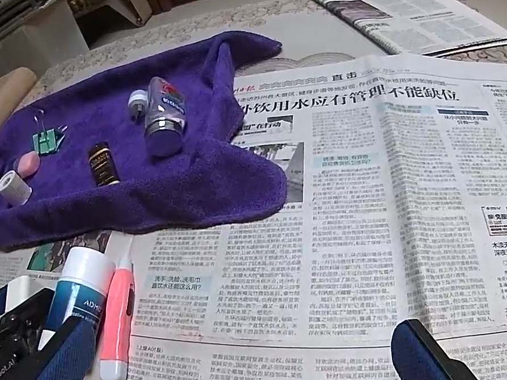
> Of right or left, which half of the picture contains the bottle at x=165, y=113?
left
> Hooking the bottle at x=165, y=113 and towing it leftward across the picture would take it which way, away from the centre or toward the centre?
away from the centre
